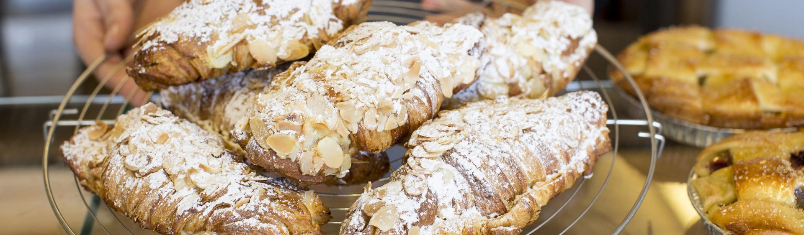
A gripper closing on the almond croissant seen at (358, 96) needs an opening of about 65 millimeters.
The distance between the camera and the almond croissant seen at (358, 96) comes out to 427 millimeters.
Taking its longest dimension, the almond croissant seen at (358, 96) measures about 145 millimeters.
